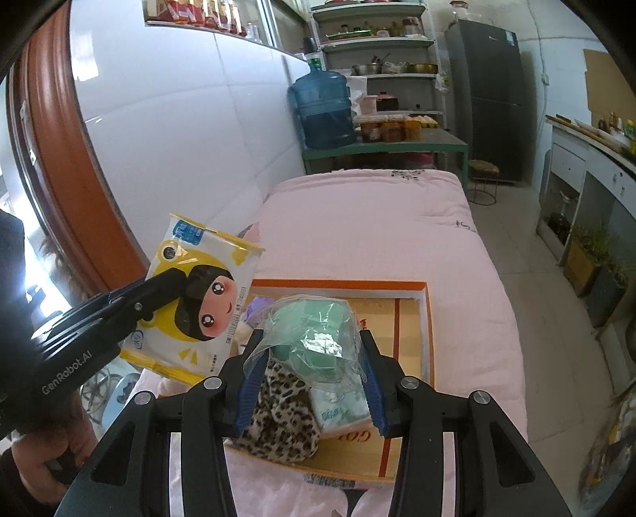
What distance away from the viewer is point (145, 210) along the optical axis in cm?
33.0

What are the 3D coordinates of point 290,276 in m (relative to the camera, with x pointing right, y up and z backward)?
(-0.039, -0.008, -0.398)

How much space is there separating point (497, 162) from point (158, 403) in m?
2.39

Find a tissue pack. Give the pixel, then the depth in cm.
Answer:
(342, 408), 17.7 cm

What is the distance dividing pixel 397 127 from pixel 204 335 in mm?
1165

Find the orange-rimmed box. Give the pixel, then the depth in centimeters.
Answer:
(427, 318), 25.7 centimeters

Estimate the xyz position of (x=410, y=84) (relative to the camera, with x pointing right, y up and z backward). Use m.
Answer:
(0.872, 1.705, -1.619)

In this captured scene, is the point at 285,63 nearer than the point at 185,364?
No

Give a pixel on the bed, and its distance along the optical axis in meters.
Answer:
(370,223), 0.475 meters

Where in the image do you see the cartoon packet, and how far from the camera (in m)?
(199,302), 0.148 m

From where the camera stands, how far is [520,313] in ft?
2.51

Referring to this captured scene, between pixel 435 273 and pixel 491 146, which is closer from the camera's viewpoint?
pixel 435 273

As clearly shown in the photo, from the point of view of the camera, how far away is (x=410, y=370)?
234 millimetres

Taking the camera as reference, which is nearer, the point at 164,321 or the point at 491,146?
the point at 164,321

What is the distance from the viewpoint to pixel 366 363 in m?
0.09

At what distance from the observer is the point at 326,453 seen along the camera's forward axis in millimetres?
189

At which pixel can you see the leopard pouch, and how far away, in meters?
[284, 418], 0.165 meters

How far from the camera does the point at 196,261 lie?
5.95 inches

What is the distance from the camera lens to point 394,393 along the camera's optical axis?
0.234 ft

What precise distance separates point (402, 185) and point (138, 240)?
23.19 inches

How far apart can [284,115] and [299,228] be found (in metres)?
0.69

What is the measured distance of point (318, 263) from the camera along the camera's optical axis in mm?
411
